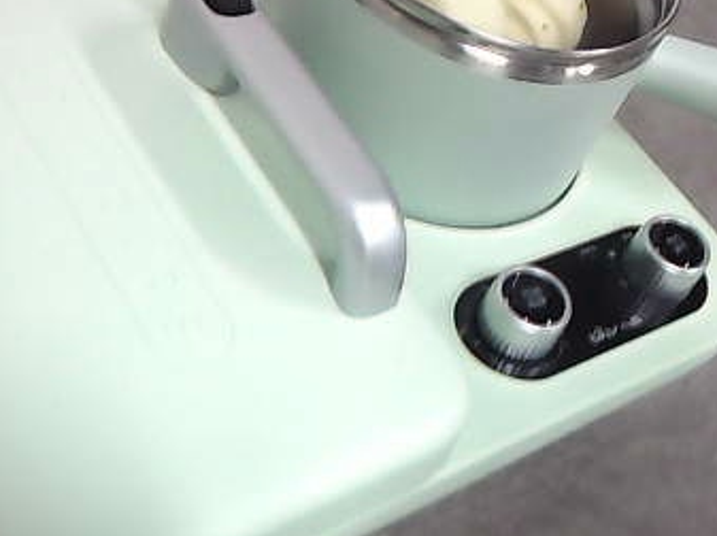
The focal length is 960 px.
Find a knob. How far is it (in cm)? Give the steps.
Pixel: (524, 309)
Endpoints: (502, 356), (545, 270)
Apparent span = sqrt((545 - 502)^2 + (356 - 270)^2) = 96 px
True span ≈ 3.8 cm
Depth = focal length * true span / apparent span = 960 * 3.8 / 96 = 38.0 cm
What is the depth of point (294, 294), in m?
0.321
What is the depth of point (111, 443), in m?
0.277
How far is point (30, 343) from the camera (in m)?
0.288
